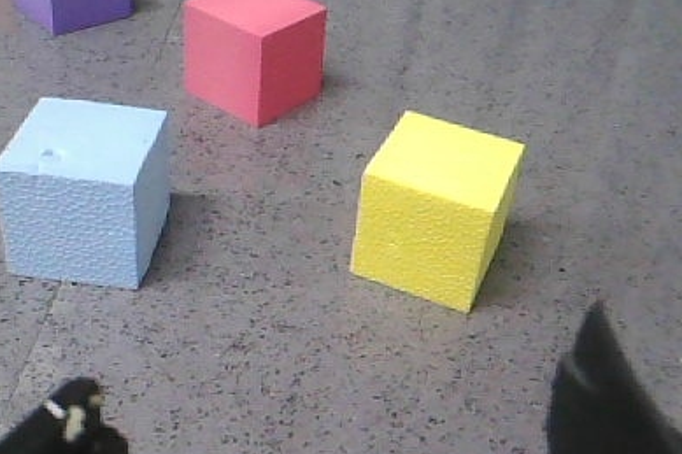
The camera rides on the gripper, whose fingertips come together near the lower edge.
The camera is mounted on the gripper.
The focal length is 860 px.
(1) How far does the TCP still need to travel forward to reach the level of the yellow cube @ (x=442, y=181), in centimeters? No need to be exact.
Solution: around 26 cm
(2) Horizontal alignment with the yellow cube @ (x=442, y=181) requires moving which way, left or right?
Solution: right
